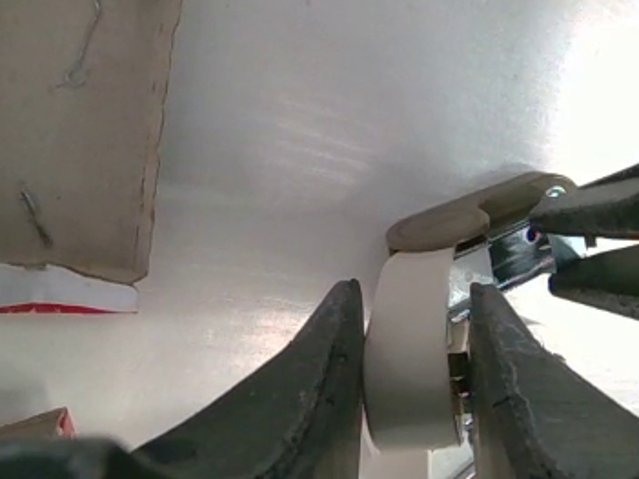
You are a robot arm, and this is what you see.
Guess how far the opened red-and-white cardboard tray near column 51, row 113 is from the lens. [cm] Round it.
16

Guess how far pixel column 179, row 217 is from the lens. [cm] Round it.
18

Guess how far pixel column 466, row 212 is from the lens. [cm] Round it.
20

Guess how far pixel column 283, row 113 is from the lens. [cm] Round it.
18

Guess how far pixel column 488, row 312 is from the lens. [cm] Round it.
12

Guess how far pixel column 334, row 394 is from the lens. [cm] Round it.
9

